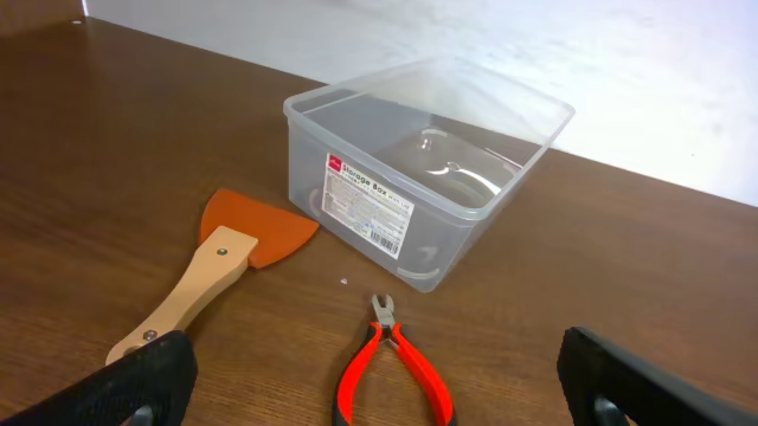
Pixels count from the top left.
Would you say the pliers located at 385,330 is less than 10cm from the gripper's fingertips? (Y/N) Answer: N
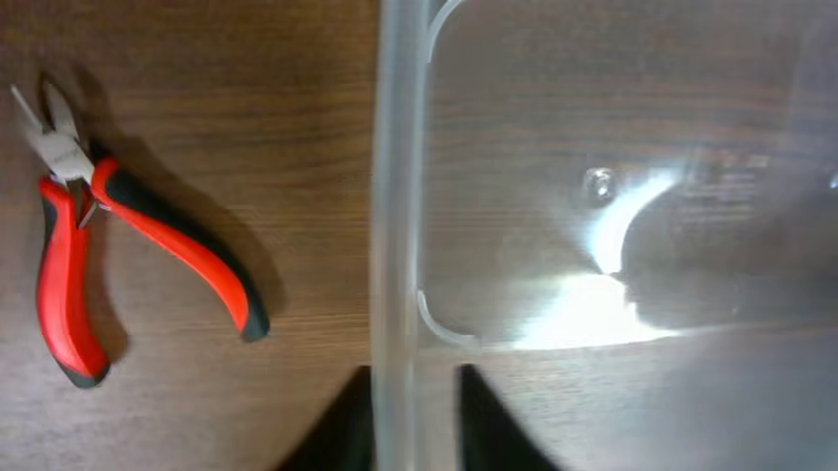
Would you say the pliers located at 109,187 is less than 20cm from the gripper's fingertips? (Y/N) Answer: Y
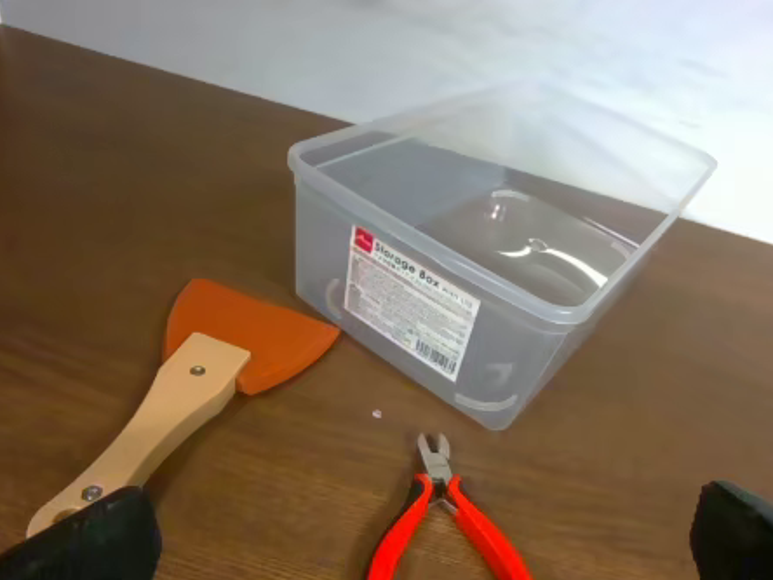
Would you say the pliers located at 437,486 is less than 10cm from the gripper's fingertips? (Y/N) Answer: N
